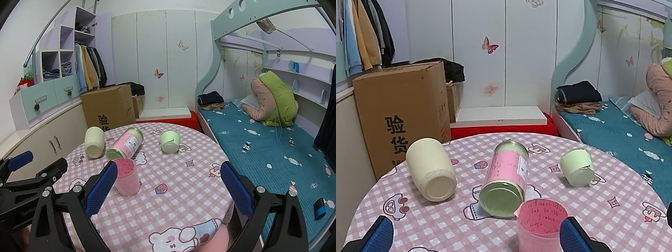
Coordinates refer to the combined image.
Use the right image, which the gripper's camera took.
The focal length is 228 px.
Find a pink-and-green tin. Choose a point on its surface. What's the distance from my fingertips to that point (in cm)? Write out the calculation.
Where the fingertips would meet: pixel (475, 215), depth ≈ 13.1 cm
Pink-and-green tin: pixel (506, 185), depth ≈ 31.0 cm
Forward = object depth - fingertip depth = 31.0 - 13.1 = 17.9 cm
Right of the fingertips ≈ 4.2 cm
Down from the fingertips ≈ 0.4 cm
Straight-line distance = √(forward² + right² + down²) = √(17.9² + 4.2² + 0.4²) = 18.4 cm
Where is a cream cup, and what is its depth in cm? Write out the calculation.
Position in the image: (431, 169)
Edge pixels: (411, 177), (451, 162)
Apparent span = √((451 - 411)² + (177 - 162)²) = 43 px
Actual span ≈ 7.2 cm
Distance from the camera = focal length · actual span / apparent span = 228 · 7.2 / 43 = 38.2 cm
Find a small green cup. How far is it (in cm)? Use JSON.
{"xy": [577, 166], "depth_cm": 36.4}
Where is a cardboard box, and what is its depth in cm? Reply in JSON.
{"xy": [402, 117], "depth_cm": 110.2}
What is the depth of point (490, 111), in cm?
169.2
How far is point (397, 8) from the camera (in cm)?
132.9
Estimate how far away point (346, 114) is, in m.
1.004
